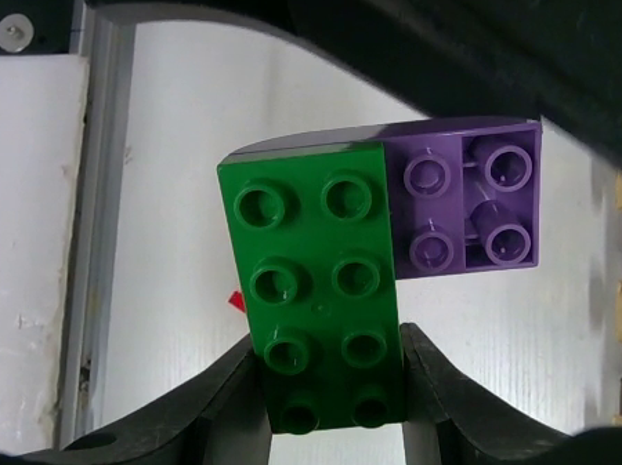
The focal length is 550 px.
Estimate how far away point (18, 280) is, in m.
0.384
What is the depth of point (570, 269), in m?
0.358
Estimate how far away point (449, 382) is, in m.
0.100
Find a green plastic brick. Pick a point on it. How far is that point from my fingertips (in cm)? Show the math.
Where the fingertips would meet: at (338, 338), depth ~ 14.9 cm
Green plastic brick: at (307, 209), depth ~ 10.5 cm
Forward = object depth - fingertip depth = 10.5 - 14.9 = -4.4 cm
Right of the fingertips ~ -0.4 cm
Down from the fingertips ~ -3.0 cm
Straight-line distance = sqrt(forward**2 + right**2 + down**2) = sqrt((-4.4)**2 + (-0.4)**2 + (-3.0)**2) = 5.3 cm
